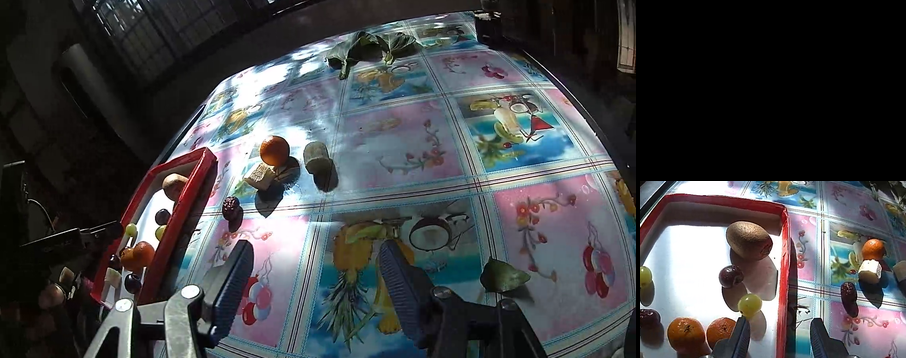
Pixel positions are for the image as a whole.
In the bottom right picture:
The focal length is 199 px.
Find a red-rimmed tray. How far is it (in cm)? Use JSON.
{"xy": [784, 259], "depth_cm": 23.5}
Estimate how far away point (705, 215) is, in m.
0.29
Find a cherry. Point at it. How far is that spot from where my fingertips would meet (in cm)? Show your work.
Where the fingertips would meet: at (779, 323), depth ≈ 13.1 cm
Cherry: at (730, 276), depth ≈ 21.1 cm
Forward = object depth - fingertip depth = 21.1 - 13.1 = 8.0 cm
Right of the fingertips ≈ -5.3 cm
Down from the fingertips ≈ -3.0 cm
Straight-line distance = sqrt(forward^2 + right^2 + down^2) = sqrt(8.0^2 + (-5.3)^2 + (-3.0)^2) = 10.1 cm
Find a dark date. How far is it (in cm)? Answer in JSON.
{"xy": [848, 293], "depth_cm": 23.1}
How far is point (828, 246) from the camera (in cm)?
29.3
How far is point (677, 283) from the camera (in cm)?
21.7
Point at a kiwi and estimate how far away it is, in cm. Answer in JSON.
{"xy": [748, 240], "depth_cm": 22.1}
